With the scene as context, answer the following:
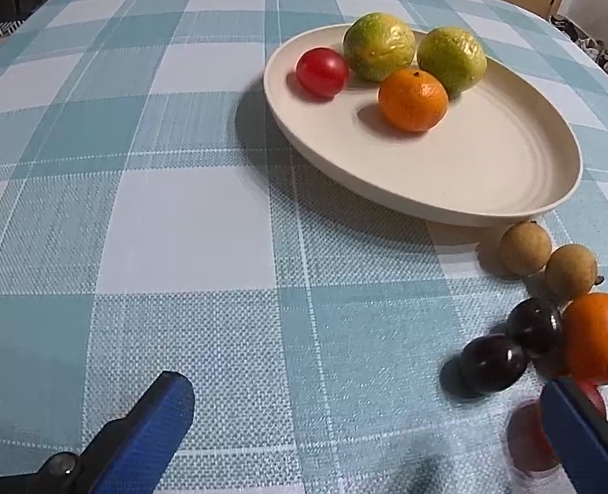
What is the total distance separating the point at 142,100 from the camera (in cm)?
24.0

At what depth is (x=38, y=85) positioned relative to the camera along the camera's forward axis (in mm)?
250

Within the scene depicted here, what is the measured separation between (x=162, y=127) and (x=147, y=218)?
69 mm

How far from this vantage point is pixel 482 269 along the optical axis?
0.596 ft

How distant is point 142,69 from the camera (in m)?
0.26

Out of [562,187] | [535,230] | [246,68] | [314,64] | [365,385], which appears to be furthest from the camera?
[246,68]

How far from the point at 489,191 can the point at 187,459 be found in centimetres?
19.6

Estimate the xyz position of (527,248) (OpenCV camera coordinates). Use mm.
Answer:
(98, 0, 166)

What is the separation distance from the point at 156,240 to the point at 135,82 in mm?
143

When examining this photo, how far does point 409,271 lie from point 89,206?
0.509 feet

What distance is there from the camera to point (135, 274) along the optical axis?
0.17 m

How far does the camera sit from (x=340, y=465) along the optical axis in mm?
126

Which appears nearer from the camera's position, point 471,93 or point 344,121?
point 344,121

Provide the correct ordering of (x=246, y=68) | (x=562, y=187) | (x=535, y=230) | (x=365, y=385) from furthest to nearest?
(x=246, y=68) > (x=562, y=187) > (x=535, y=230) > (x=365, y=385)

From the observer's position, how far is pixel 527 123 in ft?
0.83

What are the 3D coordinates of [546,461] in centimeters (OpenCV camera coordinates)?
(9.1, 8.4, 12.6)

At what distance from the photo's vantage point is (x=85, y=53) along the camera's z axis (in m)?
0.28

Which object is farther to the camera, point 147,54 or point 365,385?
point 147,54

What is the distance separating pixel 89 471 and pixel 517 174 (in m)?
0.25

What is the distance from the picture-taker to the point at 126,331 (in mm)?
149

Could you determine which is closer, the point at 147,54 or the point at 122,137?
the point at 122,137

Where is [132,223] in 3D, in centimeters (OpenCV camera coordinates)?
(-7.9, -1.1, 18.0)

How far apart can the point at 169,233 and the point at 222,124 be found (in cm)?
8.2
